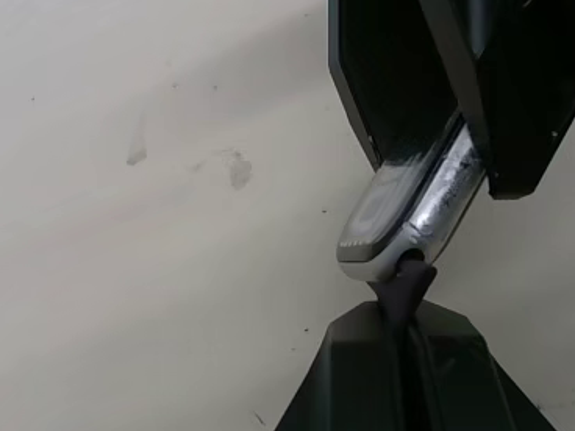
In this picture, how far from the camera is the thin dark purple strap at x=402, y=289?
86 millimetres

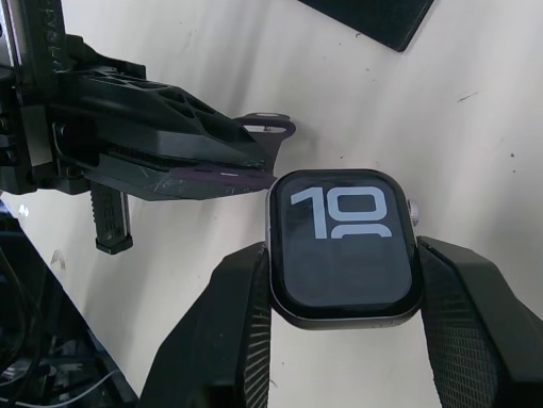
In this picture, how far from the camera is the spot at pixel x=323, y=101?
180 millimetres

